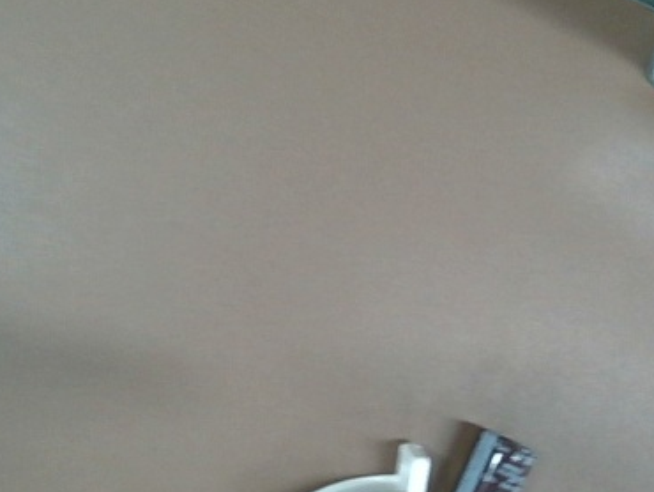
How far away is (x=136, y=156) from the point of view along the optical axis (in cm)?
32.9

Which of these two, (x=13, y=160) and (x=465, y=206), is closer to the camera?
(x=13, y=160)

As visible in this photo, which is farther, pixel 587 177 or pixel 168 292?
pixel 587 177

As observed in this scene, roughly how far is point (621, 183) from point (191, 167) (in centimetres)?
22.3

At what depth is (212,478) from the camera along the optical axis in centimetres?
32.1

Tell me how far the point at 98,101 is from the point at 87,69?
0.60 inches

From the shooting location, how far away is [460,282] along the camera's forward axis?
0.345 m

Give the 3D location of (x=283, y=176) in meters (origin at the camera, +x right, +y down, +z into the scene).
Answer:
(-0.021, -0.033, 0.338)

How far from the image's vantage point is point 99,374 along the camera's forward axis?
12.55 inches

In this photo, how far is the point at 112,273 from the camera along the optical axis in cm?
32.3

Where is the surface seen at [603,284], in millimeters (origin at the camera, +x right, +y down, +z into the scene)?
(147, 20, 356)

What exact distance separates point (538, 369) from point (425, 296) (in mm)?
72

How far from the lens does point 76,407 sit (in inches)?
12.44

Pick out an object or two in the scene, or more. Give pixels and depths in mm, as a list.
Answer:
- capacitor [495, 482]: 331 mm

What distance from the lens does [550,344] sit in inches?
13.76

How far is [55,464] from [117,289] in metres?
0.085

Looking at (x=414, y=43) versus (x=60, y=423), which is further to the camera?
(x=414, y=43)

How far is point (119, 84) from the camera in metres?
0.331
